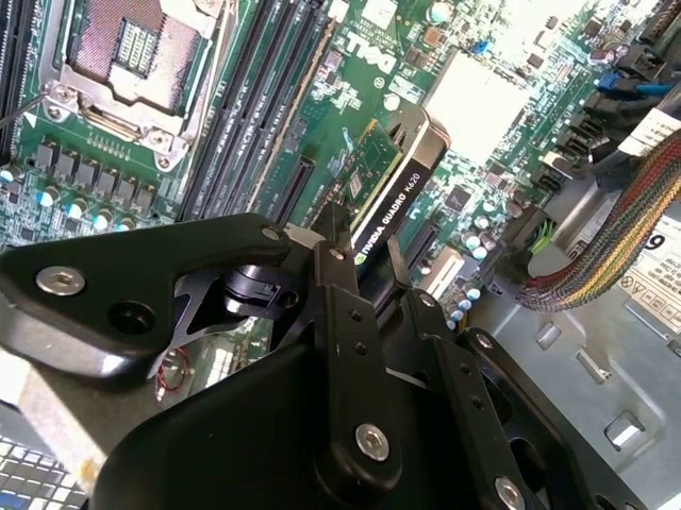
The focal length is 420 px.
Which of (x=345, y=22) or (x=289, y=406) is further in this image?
(x=345, y=22)

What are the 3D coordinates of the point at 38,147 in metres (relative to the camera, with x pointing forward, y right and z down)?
(0.211, -0.152, -0.054)

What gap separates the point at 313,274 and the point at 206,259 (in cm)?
2.9

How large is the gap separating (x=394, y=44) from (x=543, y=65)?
0.077 meters

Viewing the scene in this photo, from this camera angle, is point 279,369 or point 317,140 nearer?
point 279,369

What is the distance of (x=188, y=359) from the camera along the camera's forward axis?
257mm

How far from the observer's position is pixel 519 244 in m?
0.232

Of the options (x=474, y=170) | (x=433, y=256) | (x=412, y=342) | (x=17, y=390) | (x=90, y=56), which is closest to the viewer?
(x=17, y=390)

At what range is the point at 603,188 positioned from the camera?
0.212 metres

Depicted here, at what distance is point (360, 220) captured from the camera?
0.481 feet

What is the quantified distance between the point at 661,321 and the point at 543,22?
0.148m

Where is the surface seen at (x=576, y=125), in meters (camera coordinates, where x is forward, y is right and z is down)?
(0.221, 0.125, -0.068)

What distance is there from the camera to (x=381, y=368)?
0.081m

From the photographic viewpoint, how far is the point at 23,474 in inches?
12.01

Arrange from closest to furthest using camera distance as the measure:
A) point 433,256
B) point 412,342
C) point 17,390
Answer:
point 17,390, point 412,342, point 433,256

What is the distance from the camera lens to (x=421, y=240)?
242 millimetres

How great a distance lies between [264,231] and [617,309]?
166 millimetres

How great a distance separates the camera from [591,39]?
0.680 feet

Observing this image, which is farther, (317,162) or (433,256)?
(433,256)

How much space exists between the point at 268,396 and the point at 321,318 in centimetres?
2.3

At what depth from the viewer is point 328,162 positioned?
228 millimetres

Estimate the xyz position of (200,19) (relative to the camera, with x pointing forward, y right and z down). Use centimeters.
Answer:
(19.2, -6.4, -10.8)

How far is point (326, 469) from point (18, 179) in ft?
0.808
